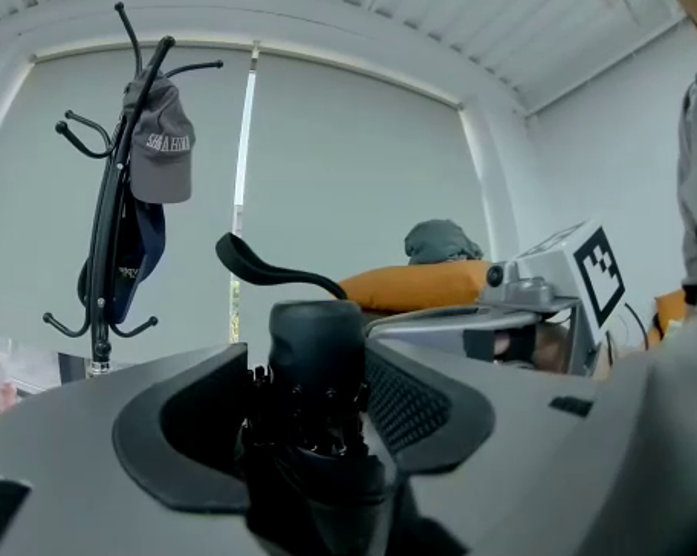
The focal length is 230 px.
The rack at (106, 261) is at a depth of twenty-six centimetres.
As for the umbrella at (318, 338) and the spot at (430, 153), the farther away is the spot at (430, 153).
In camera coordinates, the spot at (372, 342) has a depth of ten centimetres.
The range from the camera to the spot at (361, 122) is one hundred twenty-two centimetres.
